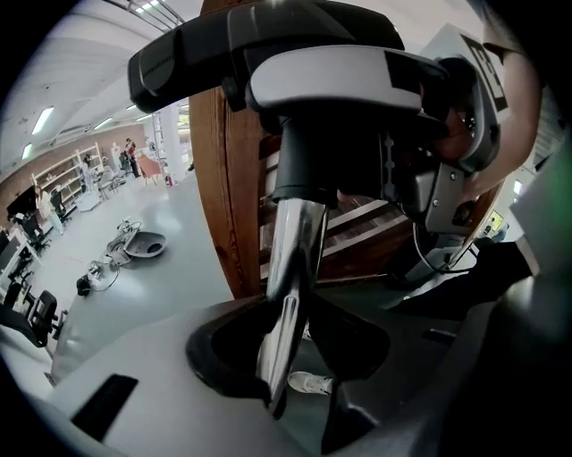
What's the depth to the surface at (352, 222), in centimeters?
50.7
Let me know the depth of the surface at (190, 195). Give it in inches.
83.8
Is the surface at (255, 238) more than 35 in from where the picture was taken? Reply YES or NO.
NO
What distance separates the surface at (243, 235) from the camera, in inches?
16.4
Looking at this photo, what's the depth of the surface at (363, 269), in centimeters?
94.1
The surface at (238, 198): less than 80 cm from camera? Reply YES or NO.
YES
